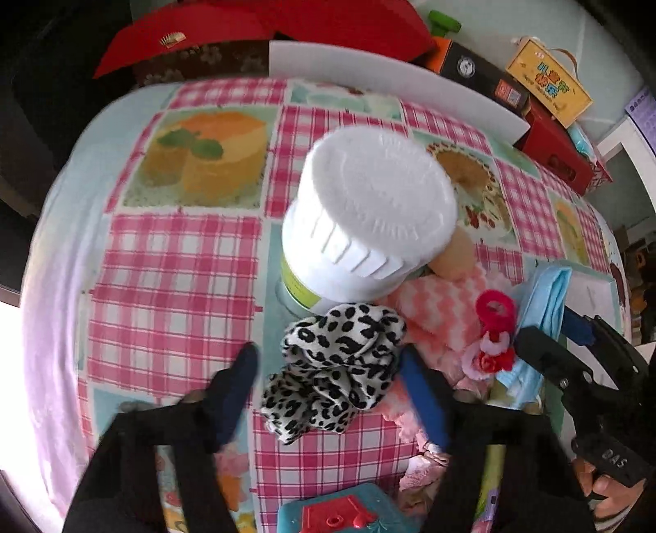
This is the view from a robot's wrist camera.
> Could you estimate how far point column 248, row 210 is from the camera? Reply in plain English.
Looks like 6.4 inches.
> Compute the norm of the vector from point column 124, row 227 to point column 358, row 359. Reply in plain English.
Roughly 7.2 inches.
> Compute the depth of point column 471, row 243 in camera coordinates. Reply in plain English.
I'd say 6.8 inches.
